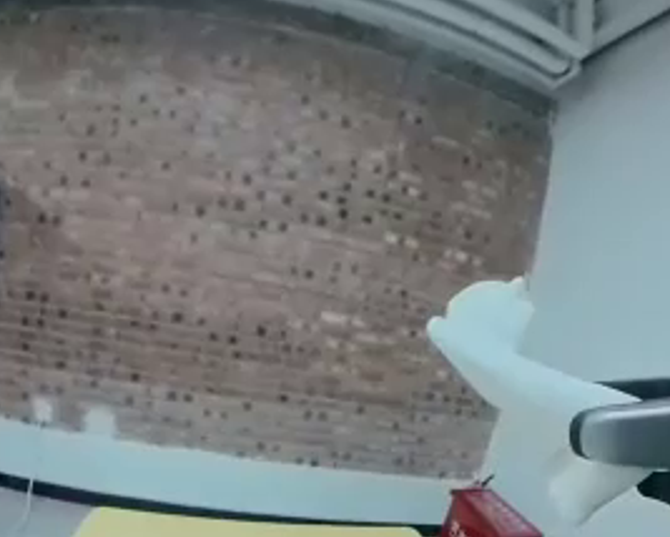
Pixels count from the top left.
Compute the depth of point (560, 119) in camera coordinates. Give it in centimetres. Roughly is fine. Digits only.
193
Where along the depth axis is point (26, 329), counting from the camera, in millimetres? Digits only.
1401
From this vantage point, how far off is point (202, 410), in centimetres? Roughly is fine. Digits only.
153
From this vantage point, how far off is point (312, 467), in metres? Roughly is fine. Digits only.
1.61
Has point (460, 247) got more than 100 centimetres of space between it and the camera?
yes
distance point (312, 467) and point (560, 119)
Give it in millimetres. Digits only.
2244
